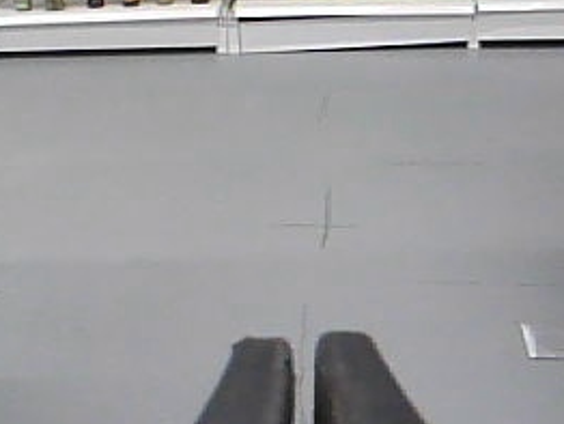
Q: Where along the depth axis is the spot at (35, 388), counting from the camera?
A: Its depth is about 6.2 feet.
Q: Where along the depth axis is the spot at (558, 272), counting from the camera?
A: Its depth is about 7.3 feet.
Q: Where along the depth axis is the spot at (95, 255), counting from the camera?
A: Its depth is about 7.8 feet.
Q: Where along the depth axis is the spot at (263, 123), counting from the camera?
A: Its depth is about 10.4 feet.
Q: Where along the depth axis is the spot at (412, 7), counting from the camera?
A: Its depth is about 12.7 feet.
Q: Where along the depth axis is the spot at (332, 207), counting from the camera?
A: Its depth is about 8.4 feet.
